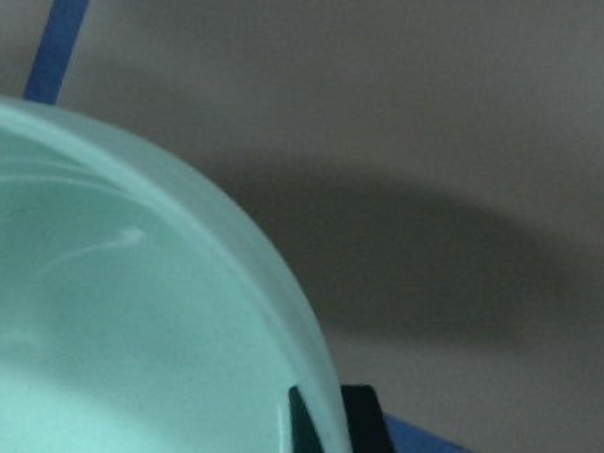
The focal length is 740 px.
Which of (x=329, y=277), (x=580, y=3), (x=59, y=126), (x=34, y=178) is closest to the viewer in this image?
(x=59, y=126)

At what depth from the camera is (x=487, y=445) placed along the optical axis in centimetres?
22.6

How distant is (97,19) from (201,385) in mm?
109

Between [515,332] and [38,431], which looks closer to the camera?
[38,431]

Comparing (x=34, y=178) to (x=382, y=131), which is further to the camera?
(x=382, y=131)

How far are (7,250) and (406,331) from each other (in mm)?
114

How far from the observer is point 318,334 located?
0.178 meters

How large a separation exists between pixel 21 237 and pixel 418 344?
0.115m

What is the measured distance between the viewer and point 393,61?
0.674 feet

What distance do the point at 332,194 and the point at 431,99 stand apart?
1.54 inches

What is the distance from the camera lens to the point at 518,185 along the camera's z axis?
209 mm

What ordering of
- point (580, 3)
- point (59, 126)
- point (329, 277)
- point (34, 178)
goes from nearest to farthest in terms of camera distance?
point (59, 126)
point (34, 178)
point (580, 3)
point (329, 277)

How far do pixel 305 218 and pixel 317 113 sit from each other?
0.031m

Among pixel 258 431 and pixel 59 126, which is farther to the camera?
pixel 258 431

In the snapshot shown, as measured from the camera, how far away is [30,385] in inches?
7.54

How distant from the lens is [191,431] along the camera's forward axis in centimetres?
18.8

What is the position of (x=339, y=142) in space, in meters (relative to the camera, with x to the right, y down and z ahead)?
(0.011, -0.024, 0.212)

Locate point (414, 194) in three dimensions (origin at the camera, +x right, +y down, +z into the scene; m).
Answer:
(0.032, -0.009, 0.212)

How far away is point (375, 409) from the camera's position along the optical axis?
5.82 inches

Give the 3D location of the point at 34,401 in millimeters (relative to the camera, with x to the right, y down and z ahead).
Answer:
(-69, 45, 192)

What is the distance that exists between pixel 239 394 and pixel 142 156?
0.063 m

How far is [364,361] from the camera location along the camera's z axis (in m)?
0.224

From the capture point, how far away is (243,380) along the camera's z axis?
0.183 metres
